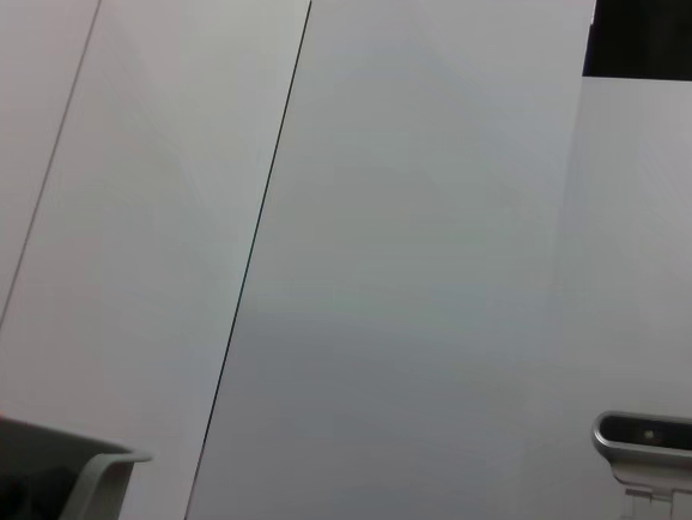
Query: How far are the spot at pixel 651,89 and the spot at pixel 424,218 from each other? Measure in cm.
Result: Best guess: 79.5 cm.
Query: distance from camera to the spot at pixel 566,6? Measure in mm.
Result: Somewhere near 966 mm.
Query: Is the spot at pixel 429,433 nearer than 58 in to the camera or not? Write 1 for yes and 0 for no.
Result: 1
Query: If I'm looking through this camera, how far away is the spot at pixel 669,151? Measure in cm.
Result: That's 129.5 cm.
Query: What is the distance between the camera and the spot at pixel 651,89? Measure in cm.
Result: The depth is 144.9 cm.
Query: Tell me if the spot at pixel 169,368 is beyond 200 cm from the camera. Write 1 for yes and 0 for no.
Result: 0
